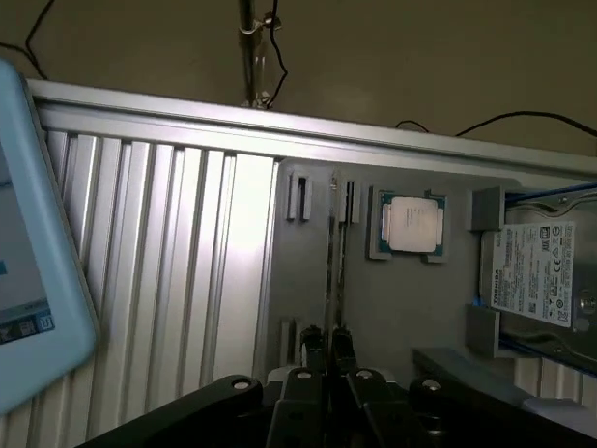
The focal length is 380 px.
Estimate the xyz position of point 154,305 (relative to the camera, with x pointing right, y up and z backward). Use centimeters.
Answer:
(-11.0, -6.2, -28.7)

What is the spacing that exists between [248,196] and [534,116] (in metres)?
1.33

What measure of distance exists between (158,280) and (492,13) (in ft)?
4.80

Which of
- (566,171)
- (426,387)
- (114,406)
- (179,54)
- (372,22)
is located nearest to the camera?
(426,387)

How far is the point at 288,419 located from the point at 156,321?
0.23m

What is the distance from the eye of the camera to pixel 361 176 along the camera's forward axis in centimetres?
30.2

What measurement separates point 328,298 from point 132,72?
1108 millimetres

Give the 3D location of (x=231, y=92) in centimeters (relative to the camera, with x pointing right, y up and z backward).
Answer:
(-20.6, 40.4, -116.8)

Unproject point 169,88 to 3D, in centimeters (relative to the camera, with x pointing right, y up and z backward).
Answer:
(-38.8, 40.9, -114.2)

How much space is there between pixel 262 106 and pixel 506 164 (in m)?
0.53

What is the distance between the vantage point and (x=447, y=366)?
0.844 feet

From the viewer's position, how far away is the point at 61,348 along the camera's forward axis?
24.1 cm

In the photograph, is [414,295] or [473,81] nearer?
[414,295]

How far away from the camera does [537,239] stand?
243 mm

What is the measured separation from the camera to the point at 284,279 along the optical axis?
29.0 cm

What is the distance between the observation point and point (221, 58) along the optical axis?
1170mm

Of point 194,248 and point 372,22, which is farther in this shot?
point 372,22

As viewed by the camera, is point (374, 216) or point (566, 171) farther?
point (566, 171)

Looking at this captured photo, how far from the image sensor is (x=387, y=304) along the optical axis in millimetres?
299

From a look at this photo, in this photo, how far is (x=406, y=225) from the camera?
0.29 meters

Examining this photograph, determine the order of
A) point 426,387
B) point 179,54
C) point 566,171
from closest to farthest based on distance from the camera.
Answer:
point 426,387 → point 566,171 → point 179,54

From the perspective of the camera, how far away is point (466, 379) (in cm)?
22.7

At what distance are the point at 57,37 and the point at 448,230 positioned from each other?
50.51 inches
